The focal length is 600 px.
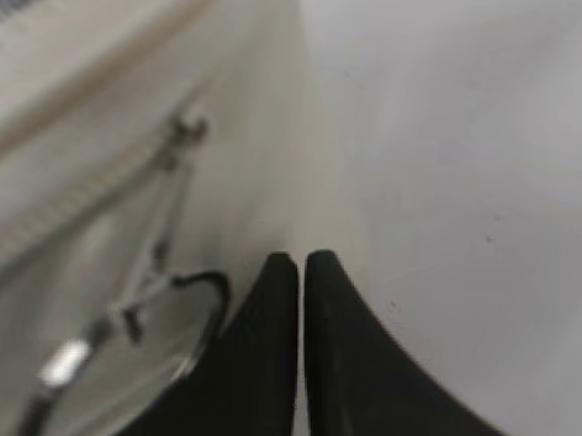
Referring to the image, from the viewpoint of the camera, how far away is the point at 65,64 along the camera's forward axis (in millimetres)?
67

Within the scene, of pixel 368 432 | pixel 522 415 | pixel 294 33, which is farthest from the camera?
pixel 294 33

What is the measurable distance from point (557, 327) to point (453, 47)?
0.125 meters

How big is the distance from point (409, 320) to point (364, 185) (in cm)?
5.7

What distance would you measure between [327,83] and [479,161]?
7.8 centimetres

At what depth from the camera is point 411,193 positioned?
0.232 meters

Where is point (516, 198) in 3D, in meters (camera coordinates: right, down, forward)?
(0.082, -0.007, 0.219)

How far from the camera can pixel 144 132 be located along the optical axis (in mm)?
76

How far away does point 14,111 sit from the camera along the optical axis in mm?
66

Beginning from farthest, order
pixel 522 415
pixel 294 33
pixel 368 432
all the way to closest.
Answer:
1. pixel 294 33
2. pixel 522 415
3. pixel 368 432

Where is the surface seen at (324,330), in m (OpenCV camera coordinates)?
(0.005, 0.016, 0.089)

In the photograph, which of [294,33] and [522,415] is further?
[294,33]

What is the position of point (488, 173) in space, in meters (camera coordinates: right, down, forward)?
(0.075, -0.017, 0.227)

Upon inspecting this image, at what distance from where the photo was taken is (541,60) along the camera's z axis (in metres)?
0.242

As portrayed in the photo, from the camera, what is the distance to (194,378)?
79mm

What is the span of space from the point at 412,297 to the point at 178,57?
161mm

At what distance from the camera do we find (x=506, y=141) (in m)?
0.230

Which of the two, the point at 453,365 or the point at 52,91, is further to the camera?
the point at 453,365

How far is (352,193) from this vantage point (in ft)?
0.787

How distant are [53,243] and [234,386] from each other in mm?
30

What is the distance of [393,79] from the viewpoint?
0.258 m

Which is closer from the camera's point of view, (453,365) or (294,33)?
(453,365)
